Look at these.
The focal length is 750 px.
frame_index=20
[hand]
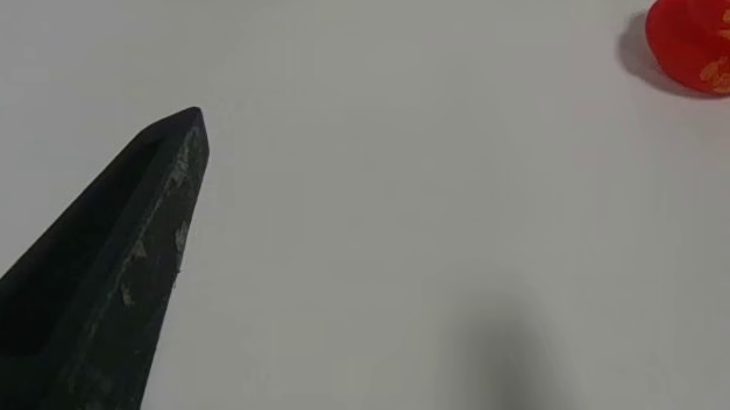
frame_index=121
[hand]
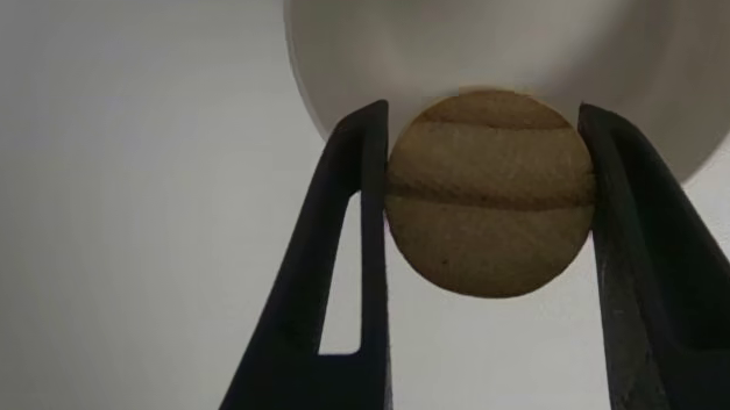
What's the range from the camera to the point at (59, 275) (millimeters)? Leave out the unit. 292
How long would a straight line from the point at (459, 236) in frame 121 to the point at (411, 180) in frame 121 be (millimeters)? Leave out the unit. 11
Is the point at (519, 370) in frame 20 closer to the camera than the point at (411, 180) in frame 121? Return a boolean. false
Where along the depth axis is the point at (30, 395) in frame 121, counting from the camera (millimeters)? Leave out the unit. 309
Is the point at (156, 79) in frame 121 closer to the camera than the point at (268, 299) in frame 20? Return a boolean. false
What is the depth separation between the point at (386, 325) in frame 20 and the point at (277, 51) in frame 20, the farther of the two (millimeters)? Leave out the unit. 86
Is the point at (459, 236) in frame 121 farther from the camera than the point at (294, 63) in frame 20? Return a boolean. false
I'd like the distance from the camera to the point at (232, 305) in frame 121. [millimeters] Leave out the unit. 277
